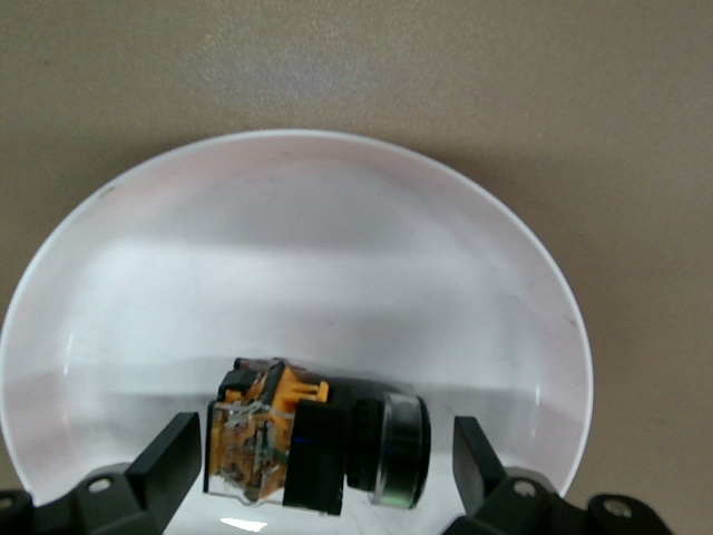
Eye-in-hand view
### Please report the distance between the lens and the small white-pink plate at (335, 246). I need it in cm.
Maybe 13.6 cm.

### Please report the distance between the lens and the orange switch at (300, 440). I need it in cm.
Maybe 12.6 cm.

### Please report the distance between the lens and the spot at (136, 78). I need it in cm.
Maybe 12.2 cm.

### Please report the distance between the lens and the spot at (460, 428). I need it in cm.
Maybe 13.7 cm.

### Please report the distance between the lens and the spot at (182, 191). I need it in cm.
Maybe 12.4 cm.

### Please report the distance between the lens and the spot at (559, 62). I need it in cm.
Maybe 12.4 cm.

